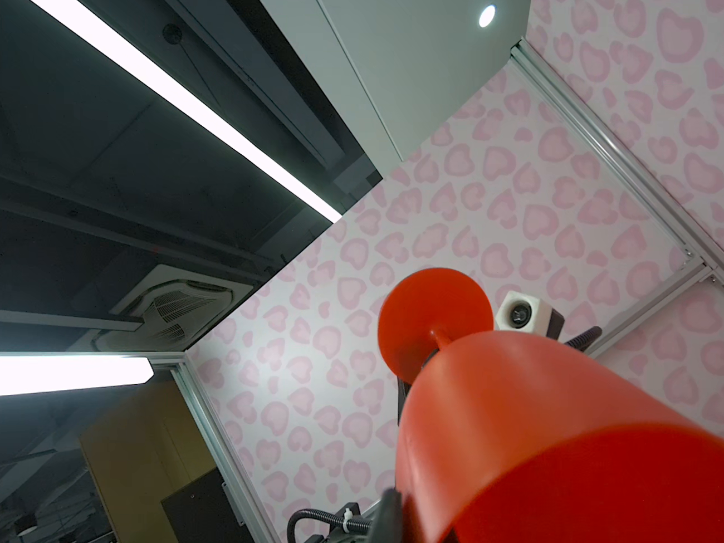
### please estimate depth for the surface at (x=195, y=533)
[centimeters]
92.3 cm

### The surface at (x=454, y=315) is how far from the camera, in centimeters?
23.5 cm

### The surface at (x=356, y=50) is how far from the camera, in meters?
2.000 m

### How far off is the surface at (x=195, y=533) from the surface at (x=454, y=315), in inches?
39.5 in

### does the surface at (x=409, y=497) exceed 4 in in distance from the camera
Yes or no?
No

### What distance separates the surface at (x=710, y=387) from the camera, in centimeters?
58.9 cm

